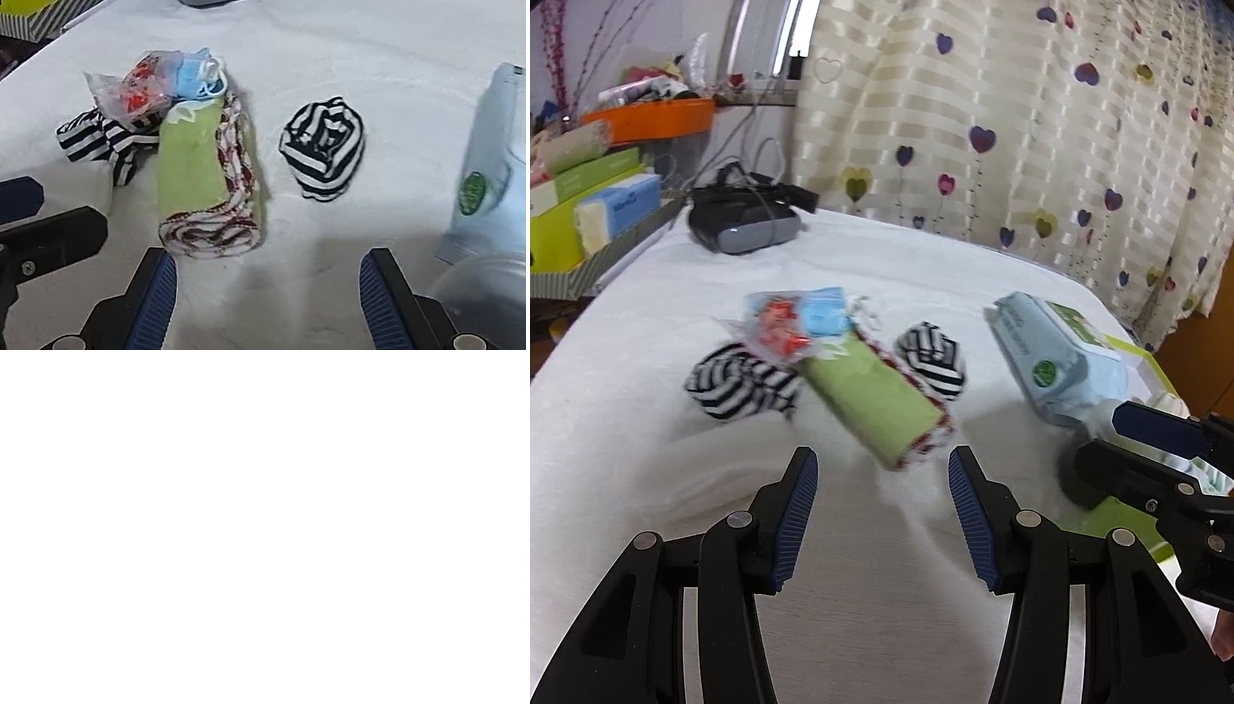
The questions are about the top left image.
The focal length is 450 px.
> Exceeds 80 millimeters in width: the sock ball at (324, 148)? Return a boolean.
False
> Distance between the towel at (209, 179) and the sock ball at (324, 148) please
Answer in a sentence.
As the crow flies, the towel at (209, 179) to the sock ball at (324, 148) is 74 millimeters.
